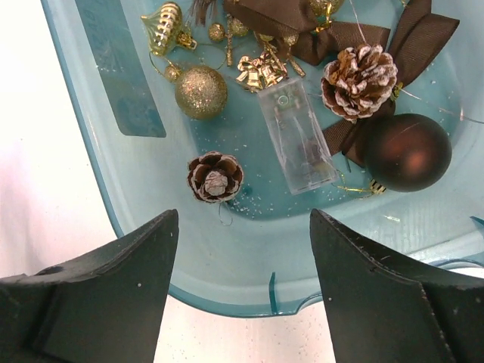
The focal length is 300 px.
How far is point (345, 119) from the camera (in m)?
0.210
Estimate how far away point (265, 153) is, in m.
0.229
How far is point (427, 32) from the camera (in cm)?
19.2
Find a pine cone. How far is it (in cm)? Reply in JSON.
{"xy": [358, 81], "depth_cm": 18.2}
